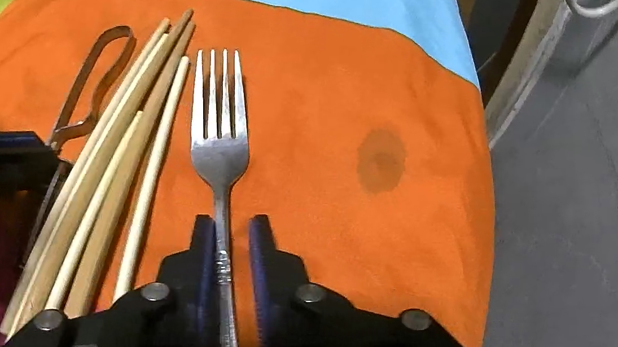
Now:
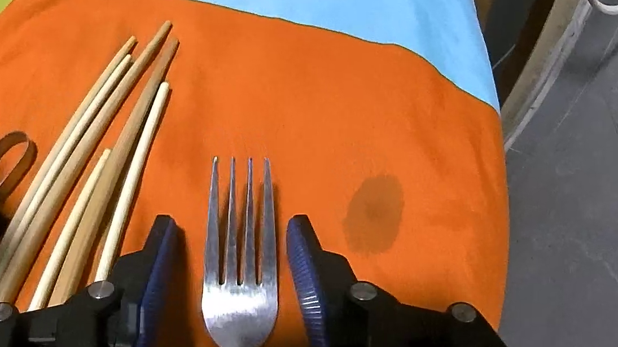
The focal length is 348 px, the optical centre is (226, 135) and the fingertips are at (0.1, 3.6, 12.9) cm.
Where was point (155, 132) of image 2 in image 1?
[179, 99]
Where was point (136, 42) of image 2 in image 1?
[168, 23]
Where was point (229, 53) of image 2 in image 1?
[243, 36]
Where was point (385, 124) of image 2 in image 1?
[384, 94]
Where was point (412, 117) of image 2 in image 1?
[406, 90]
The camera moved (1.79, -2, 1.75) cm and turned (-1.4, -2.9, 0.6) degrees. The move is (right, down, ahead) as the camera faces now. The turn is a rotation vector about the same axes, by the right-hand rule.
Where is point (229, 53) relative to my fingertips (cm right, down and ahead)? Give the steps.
Same point in image 1: (243, 36)
Lens distortion: small
Corrected for the turn = (243, 36) rotated by (1.4, 2.9, -0.6) degrees = (260, 26)
Shift in x = 260 − 229 = 31 px
Pixels from centre = 260 − 226 = 34 px
Depth = (focal length × move right − pixels from centre × move ahead) / shift = (348 × 1.79 − 34 × 1.75) / 31 = (622.92 − 59.5) / 31 = 563.42 / 31 = 18.2 cm
Right of the camera = (x − centre x) × depth / focal length = (229 − 226) × 18.2 / 348 = 0.2 cm
Down from the camera = (y − centre y) × depth / focal length = (53 − 135) × 18.2 / 348 = -4.3 cm
From the fingertips = (right, down, depth) − fingertips = (0.2, -4.3, 18.2) − (0.1, 3.6, 12.9) = (0.1, -7.9, 5.3) cm
Between the fingers? no
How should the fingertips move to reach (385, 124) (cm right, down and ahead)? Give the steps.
Same point in image 1: (384, 94)
Lens distortion: significant, but it mostly cancels in the depth
Corrected for the turn = (384, 94) rotated by (1.4, 2.9, -0.6) degrees = (406, 82)
Shift in y = 82 − 124 = -42 px
Pixels from centre = 82 − 135 = -53 px
Depth = (focal length × move down − pixels from centre × move ahead) / shift = (348 × (-2) − (-53) × 1.75) / (-42) = (-696 − (-92.75)) / (-42) = -603.25 / (-42) = 14.4 cm
Right of the camera ≈ 7.1 cm
Down from the camera ≈ -0.5 cm
From the fingertips = (right, down, depth) − fingertips = (7.1, -0.5, 14.4) − (0.1, 3.6, 12.9) = (7.0, -4.1, 1.5) cm
Between the fingers? no
